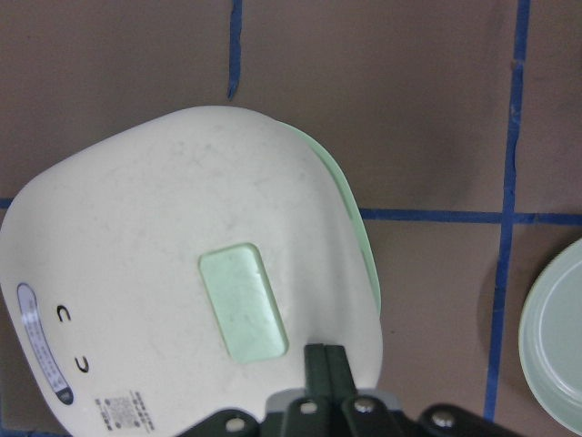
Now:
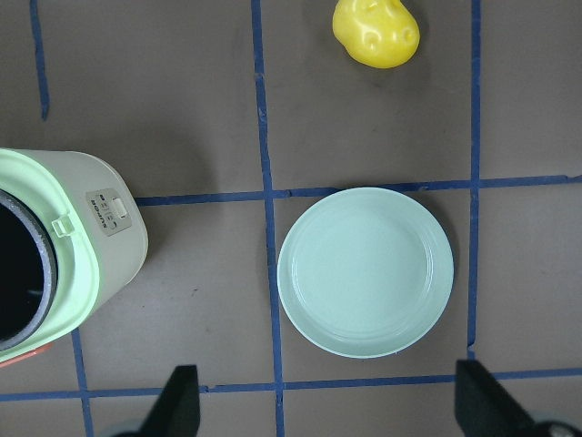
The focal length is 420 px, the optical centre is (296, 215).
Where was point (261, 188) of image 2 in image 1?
[499, 209]
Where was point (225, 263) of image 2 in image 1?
[437, 302]
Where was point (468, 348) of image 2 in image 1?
out of view
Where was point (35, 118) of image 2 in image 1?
[220, 96]
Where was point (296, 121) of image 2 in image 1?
[558, 125]
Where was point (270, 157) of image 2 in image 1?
[517, 170]
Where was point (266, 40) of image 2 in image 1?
[534, 18]
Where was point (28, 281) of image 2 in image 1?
hidden
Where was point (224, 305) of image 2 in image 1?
[426, 356]
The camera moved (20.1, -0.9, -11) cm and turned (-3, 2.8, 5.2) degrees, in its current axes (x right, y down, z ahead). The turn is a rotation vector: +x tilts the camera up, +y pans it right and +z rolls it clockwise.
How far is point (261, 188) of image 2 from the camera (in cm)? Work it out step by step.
Same point in image 1: (499, 209)
Lens distortion: small
Without the rotation = (499, 209) rotated by (3, -2.8, -5.2) degrees = (473, 170)
Disparity in x = 473 - 261 = 212 px
Pixels from centre = 473 - 296 = 177 px
Depth = (focal length × move right - pixels from centre × move ahead) / disparity = (420 × 20.1 - 177 × (-11)) / 212 = (8442 - (-1947)) / 212 = 10389 / 212 = 49.0 cm
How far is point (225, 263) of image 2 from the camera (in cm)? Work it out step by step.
Same point in image 1: (437, 302)
Lens distortion: small
Without the rotation = (437, 302) rotated by (3, -2.8, -5.2) degrees = (420, 266)
Disparity in x = 420 - 225 = 195 px
Pixels from centre = 420 - 296 = 124 px
Depth = (focal length × move right - pixels from centre × move ahead) / disparity = (420 × 20.1 - 124 × (-11)) / 195 = (8442 - (-1364)) / 195 = 9806 / 195 = 50.3 cm
